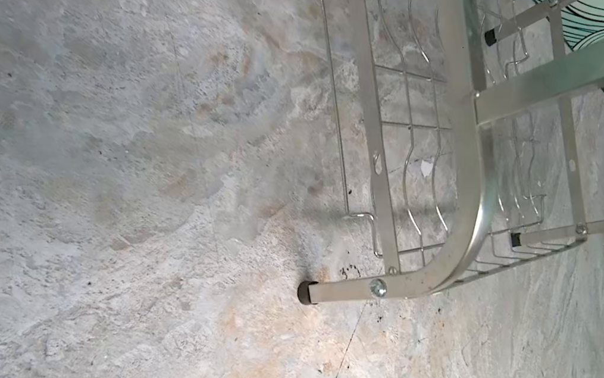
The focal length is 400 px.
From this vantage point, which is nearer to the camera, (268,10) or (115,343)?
(115,343)

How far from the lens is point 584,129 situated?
25.59 inches

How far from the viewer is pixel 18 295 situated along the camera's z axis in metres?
0.194

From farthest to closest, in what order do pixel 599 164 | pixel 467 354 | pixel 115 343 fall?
pixel 599 164 → pixel 467 354 → pixel 115 343

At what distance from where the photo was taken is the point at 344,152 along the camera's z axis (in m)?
0.324

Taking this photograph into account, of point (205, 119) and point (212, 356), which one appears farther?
point (205, 119)

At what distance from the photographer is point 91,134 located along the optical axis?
22.6 cm

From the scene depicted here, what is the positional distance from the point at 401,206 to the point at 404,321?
9.6 cm

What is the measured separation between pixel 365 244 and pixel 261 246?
94mm

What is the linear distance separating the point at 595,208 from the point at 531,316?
306 millimetres

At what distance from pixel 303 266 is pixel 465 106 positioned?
157 mm

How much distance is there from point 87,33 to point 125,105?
36 millimetres

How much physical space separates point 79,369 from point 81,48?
150 millimetres

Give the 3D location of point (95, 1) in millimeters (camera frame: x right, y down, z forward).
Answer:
(-104, -87, 242)

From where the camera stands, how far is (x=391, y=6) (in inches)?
15.41

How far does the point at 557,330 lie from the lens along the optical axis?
49.4cm

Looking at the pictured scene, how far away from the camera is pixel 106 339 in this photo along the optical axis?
20.7 centimetres

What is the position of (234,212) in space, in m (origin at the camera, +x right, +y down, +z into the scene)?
(-0.040, 0.016, 0.260)

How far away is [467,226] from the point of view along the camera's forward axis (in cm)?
16.4

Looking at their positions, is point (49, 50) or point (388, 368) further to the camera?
point (388, 368)

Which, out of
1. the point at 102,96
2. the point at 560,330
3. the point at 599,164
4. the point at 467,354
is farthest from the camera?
the point at 599,164

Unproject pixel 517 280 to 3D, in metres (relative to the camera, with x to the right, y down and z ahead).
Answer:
(0.263, 0.103, 0.449)

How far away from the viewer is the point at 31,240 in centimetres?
20.1
